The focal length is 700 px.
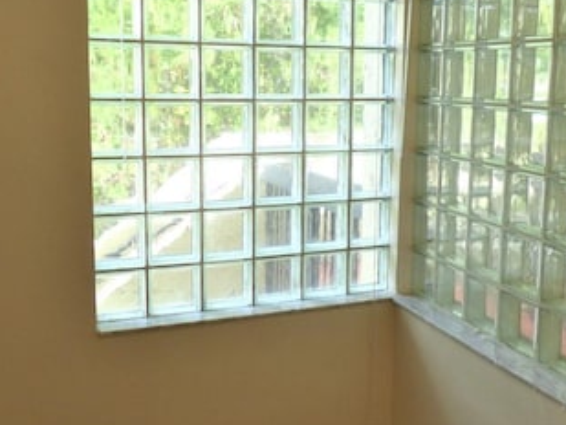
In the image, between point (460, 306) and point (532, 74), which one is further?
point (460, 306)

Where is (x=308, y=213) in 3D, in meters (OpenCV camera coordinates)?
(0.09, 0.00, 2.40)

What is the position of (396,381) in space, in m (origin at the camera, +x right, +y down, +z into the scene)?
(0.41, 0.61, 2.56)

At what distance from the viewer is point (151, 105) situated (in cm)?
215

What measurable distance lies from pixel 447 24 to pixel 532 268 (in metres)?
0.82

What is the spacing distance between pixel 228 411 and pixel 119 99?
3.54 ft

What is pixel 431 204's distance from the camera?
2341 mm

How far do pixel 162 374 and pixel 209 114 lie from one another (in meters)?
0.84

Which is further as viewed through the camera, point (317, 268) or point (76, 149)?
point (317, 268)

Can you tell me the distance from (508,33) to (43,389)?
171 cm

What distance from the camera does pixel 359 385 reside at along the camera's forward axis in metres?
2.55

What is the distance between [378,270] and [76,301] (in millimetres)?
1039

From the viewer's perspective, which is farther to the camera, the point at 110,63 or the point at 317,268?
the point at 317,268

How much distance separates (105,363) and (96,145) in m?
0.67

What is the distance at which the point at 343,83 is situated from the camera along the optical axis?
2.36 m

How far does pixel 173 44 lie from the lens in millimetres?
2137

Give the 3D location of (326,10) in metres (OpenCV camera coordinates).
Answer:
(0.15, -0.67, 2.30)

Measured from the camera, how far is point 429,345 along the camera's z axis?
2.32 metres

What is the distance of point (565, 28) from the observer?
5.55 ft

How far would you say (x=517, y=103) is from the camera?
1.87 m

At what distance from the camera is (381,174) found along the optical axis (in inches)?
97.1
